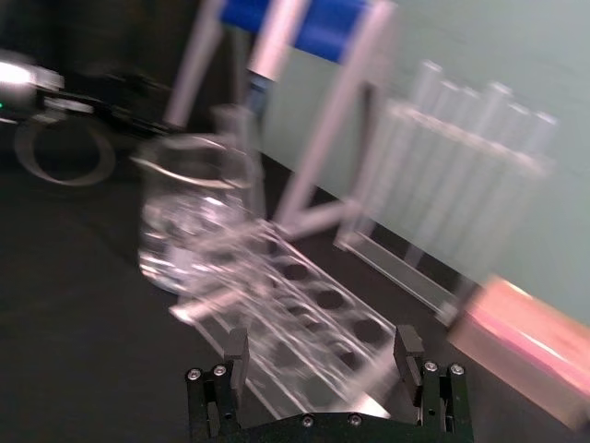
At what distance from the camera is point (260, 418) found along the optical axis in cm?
25.9

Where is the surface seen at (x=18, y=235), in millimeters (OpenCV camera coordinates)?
(-267, 13, 349)

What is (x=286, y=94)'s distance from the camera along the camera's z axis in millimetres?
1021

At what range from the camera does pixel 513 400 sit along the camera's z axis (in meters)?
0.319

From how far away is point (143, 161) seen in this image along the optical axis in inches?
10.94

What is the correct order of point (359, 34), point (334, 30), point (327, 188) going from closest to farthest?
point (359, 34) → point (334, 30) → point (327, 188)

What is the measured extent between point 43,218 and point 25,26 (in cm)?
52.1

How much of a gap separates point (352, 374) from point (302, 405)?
0.054m

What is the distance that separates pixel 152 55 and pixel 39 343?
0.768 meters

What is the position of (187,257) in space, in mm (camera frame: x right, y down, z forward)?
(-92, 30, 313)

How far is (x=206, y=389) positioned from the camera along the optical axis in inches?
5.31

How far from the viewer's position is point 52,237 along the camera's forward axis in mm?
358

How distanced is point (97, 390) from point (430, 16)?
808 mm

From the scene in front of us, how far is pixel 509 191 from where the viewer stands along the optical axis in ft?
1.134

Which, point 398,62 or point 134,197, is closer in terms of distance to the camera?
point 134,197

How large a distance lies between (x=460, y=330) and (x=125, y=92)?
0.451 m

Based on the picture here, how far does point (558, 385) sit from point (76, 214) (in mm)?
494

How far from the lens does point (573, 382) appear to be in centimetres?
29.6

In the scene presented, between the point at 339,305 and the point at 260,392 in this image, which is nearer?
the point at 260,392

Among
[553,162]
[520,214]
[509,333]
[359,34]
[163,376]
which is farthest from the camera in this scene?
[520,214]

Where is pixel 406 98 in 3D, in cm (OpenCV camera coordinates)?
(24.3, -27.0, 78.8)

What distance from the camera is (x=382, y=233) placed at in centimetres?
53.7

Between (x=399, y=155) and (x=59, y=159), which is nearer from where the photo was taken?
(x=399, y=155)
